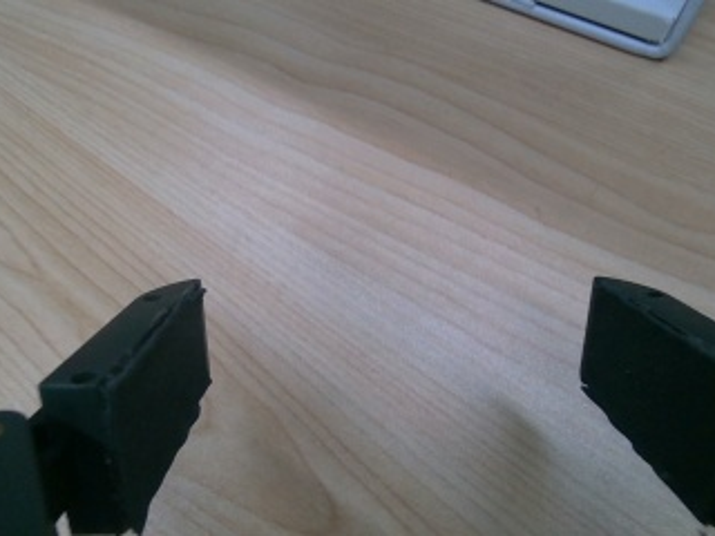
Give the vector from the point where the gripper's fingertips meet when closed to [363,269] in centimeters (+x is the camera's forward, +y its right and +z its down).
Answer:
(2.3, -0.7, -0.6)

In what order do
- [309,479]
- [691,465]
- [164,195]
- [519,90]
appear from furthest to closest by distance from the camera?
[519,90] > [164,195] > [309,479] > [691,465]

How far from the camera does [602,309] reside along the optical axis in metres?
0.087

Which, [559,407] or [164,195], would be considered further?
[164,195]

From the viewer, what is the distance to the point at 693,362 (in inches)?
2.65

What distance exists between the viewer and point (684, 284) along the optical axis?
13.4 centimetres

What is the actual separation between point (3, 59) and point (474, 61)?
0.178 m

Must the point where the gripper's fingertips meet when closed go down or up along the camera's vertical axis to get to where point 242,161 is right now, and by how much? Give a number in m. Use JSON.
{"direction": "up", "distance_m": 0.040}

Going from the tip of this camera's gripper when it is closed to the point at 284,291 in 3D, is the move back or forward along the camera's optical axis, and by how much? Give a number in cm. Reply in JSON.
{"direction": "forward", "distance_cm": 1.9}

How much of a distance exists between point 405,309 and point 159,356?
0.236 feet

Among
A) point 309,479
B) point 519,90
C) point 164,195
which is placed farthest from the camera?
point 519,90

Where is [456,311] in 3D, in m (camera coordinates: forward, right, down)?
(0.129, 0.026, 0.012)

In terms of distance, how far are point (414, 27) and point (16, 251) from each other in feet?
0.523

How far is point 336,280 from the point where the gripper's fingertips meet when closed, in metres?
0.025

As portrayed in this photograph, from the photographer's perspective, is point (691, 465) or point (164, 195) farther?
point (164, 195)

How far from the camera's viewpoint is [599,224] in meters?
0.144

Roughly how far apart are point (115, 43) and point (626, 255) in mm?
197

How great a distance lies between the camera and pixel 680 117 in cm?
16.6

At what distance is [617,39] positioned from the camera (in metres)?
0.181

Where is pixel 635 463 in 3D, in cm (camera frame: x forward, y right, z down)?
(11.1, 6.4, 4.5)

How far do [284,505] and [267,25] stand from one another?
0.569 feet

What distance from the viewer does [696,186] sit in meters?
0.151

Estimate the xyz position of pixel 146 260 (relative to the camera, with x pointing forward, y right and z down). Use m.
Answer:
(0.136, -0.059, -0.002)

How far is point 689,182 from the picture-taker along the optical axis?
152 mm

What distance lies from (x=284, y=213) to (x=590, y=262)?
0.089 metres

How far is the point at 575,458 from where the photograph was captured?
0.364 ft
